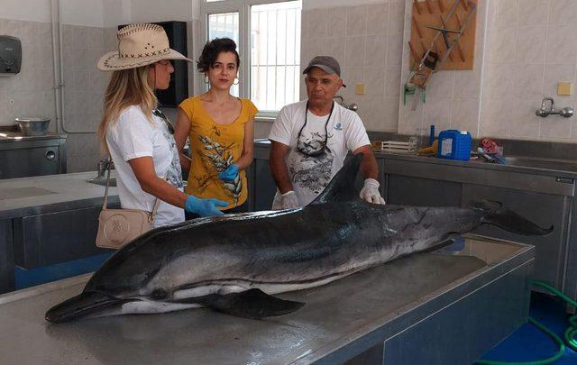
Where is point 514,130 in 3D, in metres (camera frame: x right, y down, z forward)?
(1.93, -0.45, 4.98)

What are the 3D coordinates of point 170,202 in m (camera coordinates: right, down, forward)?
(-0.46, 0.08, 2.30)

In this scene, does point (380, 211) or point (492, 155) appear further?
point (492, 155)

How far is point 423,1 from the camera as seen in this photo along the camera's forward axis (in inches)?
207

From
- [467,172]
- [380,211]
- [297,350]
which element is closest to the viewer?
[297,350]

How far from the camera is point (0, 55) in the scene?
6.76 metres

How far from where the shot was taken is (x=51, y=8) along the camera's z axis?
300 inches

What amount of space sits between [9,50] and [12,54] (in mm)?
64

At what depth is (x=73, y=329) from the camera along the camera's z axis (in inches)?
64.3

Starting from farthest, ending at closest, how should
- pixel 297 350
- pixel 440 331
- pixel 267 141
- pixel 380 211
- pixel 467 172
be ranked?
pixel 267 141 → pixel 467 172 → pixel 380 211 → pixel 440 331 → pixel 297 350

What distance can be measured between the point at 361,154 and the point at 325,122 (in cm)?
74

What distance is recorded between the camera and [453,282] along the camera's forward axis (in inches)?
84.1

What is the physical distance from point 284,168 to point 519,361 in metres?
1.71

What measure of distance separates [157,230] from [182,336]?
0.42m

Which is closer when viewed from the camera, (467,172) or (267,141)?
(467,172)

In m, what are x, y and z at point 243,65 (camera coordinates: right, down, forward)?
(-0.54, -1.42, 7.05)

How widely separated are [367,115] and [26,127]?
3973 millimetres

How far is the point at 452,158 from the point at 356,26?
1866 mm

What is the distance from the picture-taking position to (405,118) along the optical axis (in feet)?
18.1

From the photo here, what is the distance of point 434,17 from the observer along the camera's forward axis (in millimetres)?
5207

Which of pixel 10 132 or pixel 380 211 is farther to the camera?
pixel 10 132

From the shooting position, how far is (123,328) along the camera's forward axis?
5.41ft

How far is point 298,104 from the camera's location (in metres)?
3.31
